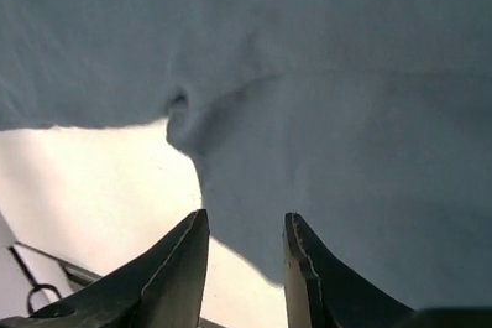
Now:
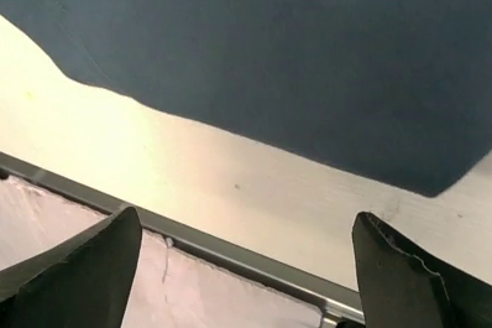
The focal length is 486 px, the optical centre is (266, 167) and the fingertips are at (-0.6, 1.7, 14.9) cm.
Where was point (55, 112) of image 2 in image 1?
[272, 304]
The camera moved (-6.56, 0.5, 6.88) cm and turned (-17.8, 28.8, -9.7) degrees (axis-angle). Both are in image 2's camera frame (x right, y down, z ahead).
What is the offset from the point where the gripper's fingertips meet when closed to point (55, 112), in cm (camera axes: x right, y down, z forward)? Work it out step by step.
Match in image 1: (272, 304)
Lens distortion: small
Without the rotation = (272, 304) rotated by (17.8, -28.8, 9.7) degrees = (-3, 131)
Shift in x = -3 - 55 = -58 px
Pixels from centre = -3 - 266 = -269 px
Depth = (focal length * move right - pixels from centre * move ahead) / shift = (486 * (-6.56) - (-269) * 6.88) / (-58) = (-3188.16 - (-1850.72)) / (-58) = -1337.44 / (-58) = 23.1 cm
Right of the camera = (x - centre x) * depth / focal length = (55 - 266) * 23.1 / 486 = -10.0 cm
Down from the camera = (y - centre y) * depth / focal length = (112 - 167) * 23.1 / 486 = -2.6 cm
From the fingertips = (right, down, depth) - fingertips = (-10.0, -2.6, 23.1) - (-0.6, 1.7, 14.9) = (-9.4, -4.3, 8.2) cm
Between the fingers? no
